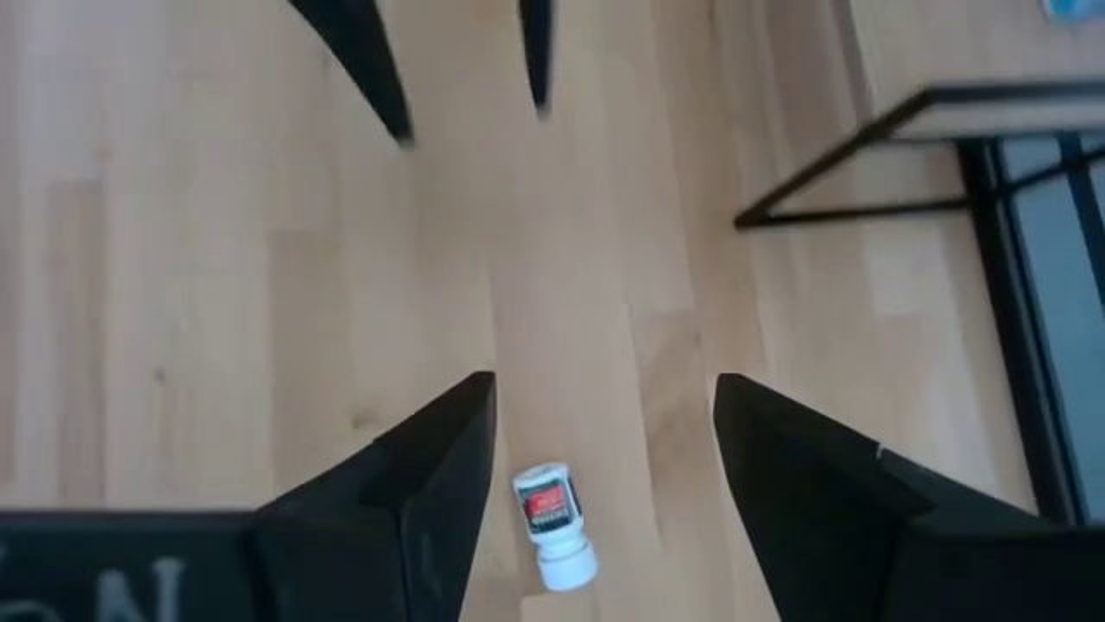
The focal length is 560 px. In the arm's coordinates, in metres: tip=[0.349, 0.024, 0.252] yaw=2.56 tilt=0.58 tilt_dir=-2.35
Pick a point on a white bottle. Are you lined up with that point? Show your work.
White bottle: at (553, 526)
Spot straight below the gripper: (512, 419)
Gap right in the picture ~ 0.020 m
Gap up in the picture ~ -0.058 m
Picture right, in the arm's axes = (cos(yaw), sin(yaw)) = (cos(2.56), sin(2.56)) = (-0.836, 0.549)
Picture up, in the arm's axes = (-sin(yaw), cos(yaw)) = (-0.549, -0.836)
Move = gap right * picture right + gap up * picture up = 0.020 * (-0.836, 0.549) + (-0.058) * (-0.549, -0.836) = (0.015, 0.059) m
New position = tip + move = (0.349, 0.024) + (0.015, 0.059) = (0.364, 0.083) m
Distance to move = sqrt(0.015**2 + 0.059**2) = 0.061 m
Lined up (within 0.02 m)? 0.061 >= 0.02, so no
